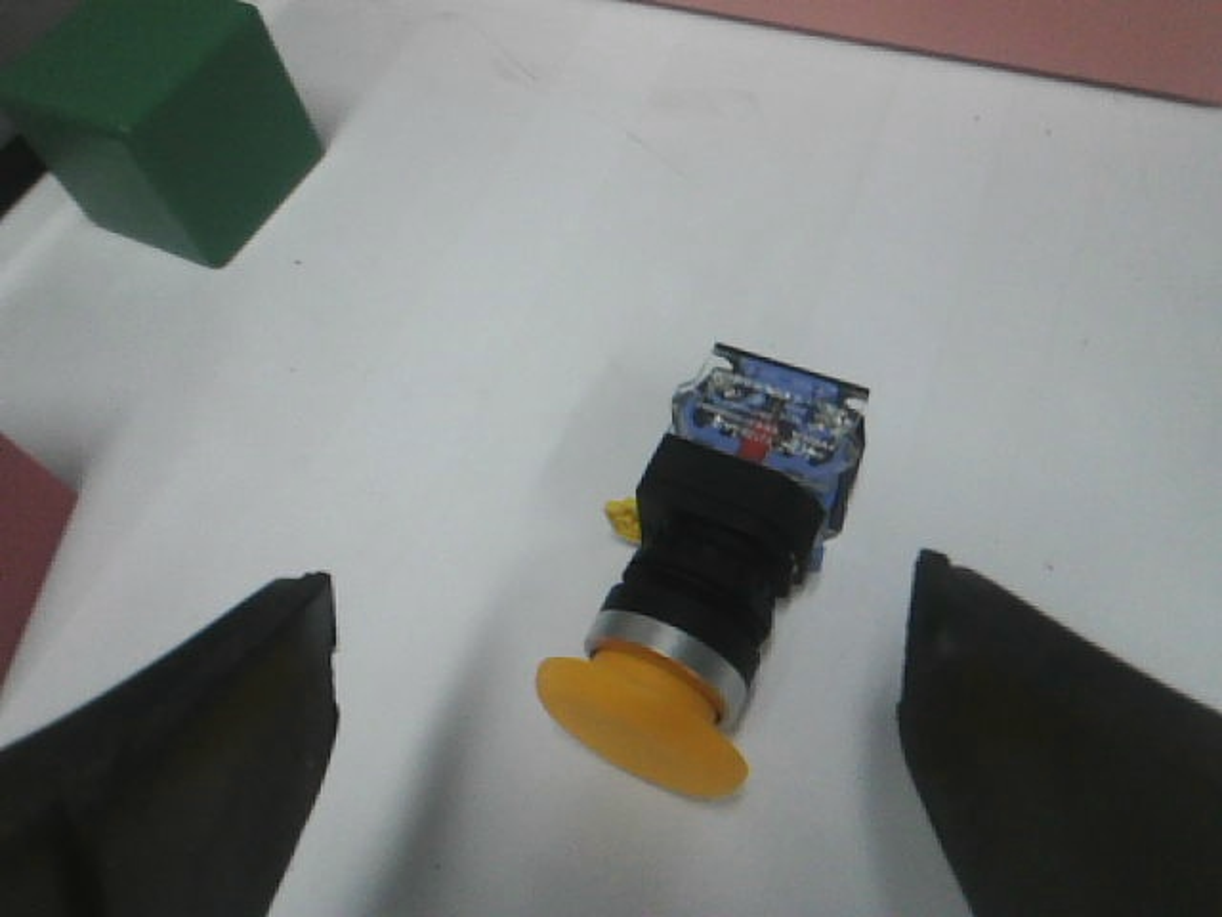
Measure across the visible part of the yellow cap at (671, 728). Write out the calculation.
Physical span ≈ 3.7 cm
Opposite edges: (550, 659), (747, 772)
Apparent span = √((747 - 550)² + (772 - 659)²) = 227 px
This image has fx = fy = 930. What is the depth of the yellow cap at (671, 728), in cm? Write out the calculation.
Distance = focal length × physical span / apparent span = 930 × 3.7 / 227 = 15.2 cm
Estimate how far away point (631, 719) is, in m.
0.153
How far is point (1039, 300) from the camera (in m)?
0.221
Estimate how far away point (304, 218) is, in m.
0.265
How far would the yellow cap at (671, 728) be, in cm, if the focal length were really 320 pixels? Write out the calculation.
Distance = focal length × physical span / apparent span = 320 × 3.7 / 227 = 5.2 cm
